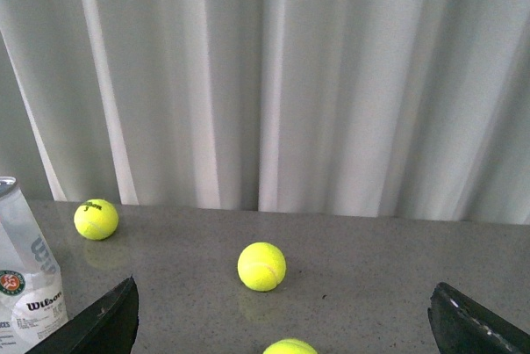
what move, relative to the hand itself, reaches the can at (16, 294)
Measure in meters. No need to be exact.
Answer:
left: 0.21 m, down: 0.14 m, forward: 0.15 m
